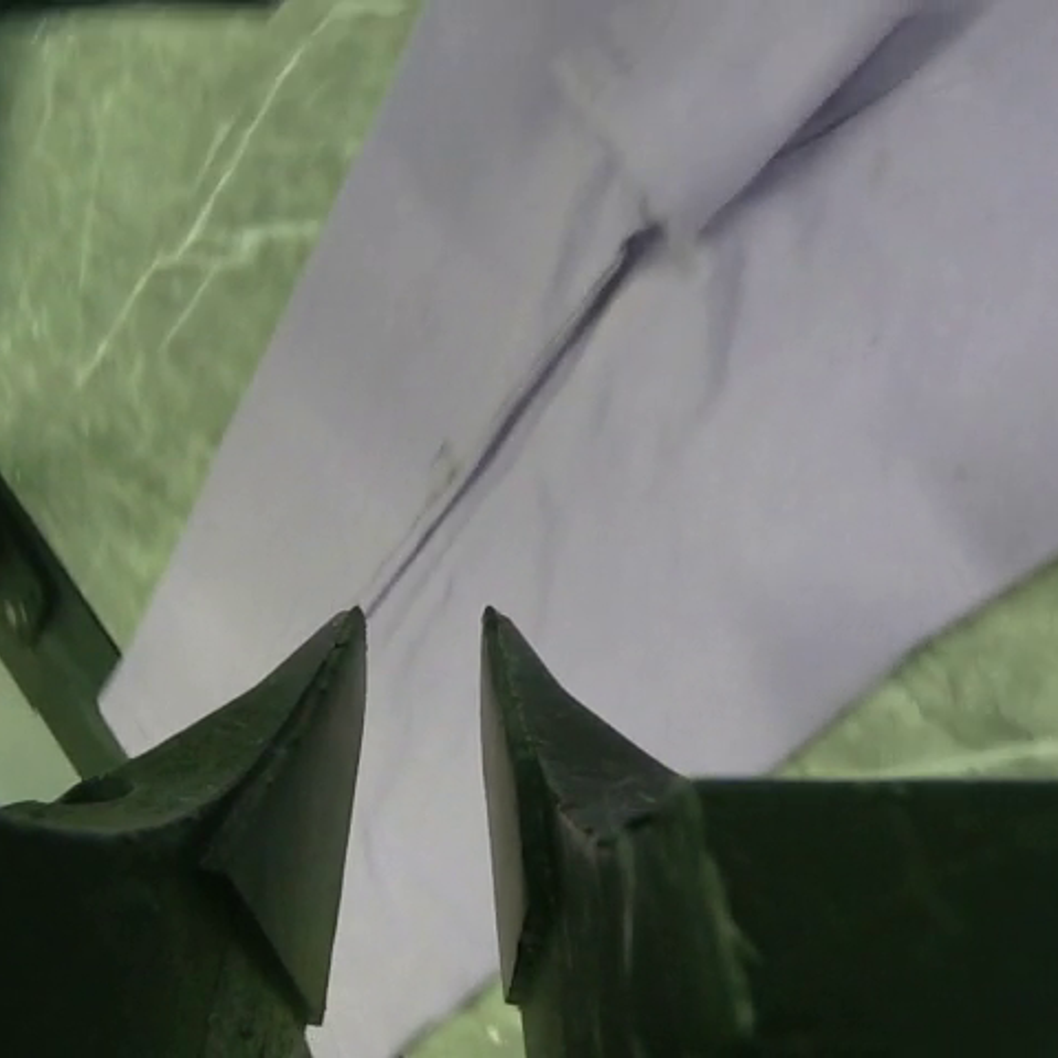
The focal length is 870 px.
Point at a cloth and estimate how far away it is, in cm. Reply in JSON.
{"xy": [847, 406], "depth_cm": 21.6}
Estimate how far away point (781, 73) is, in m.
0.20
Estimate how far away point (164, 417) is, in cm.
41.1
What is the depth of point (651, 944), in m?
0.04
